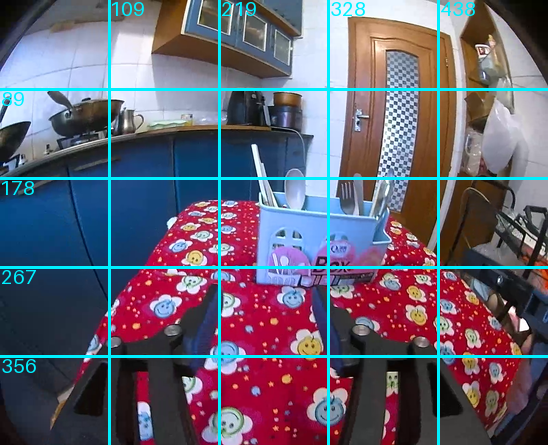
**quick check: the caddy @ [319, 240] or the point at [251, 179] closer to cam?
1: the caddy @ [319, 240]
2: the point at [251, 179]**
1

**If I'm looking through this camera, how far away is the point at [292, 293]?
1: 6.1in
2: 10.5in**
2

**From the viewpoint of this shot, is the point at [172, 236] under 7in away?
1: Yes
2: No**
2

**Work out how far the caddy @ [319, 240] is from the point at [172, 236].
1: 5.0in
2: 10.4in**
2

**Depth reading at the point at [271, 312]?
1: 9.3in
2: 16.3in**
1

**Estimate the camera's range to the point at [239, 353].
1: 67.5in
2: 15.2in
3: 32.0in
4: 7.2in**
4

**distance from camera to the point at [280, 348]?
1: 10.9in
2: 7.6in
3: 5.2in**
2

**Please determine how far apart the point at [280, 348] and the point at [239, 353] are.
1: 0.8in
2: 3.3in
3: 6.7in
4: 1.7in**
4

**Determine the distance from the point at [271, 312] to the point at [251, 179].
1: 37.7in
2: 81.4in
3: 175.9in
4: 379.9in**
1

